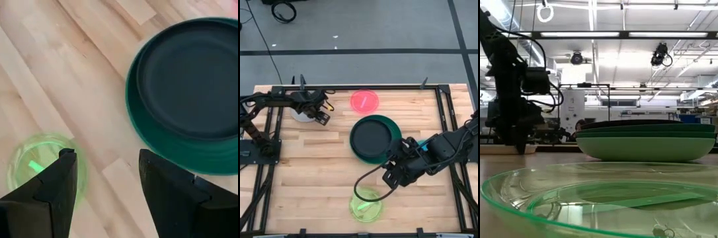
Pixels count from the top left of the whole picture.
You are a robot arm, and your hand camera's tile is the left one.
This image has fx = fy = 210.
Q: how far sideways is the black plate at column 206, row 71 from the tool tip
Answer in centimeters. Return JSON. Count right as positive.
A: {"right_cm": 17.4}
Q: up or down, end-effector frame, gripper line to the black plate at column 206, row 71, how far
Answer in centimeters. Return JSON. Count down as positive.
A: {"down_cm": -0.8}
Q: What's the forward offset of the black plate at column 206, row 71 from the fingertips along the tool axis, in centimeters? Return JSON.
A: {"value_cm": 25.7}
